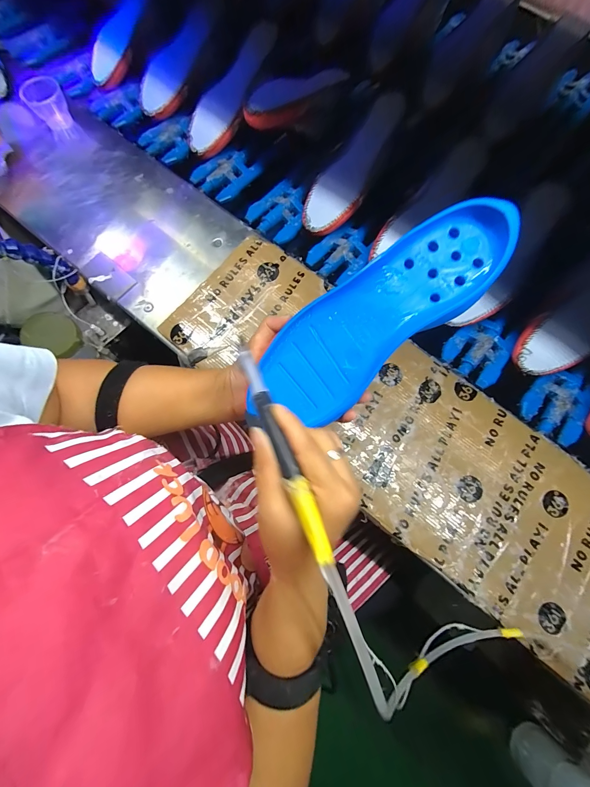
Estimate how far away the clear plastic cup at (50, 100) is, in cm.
55.3
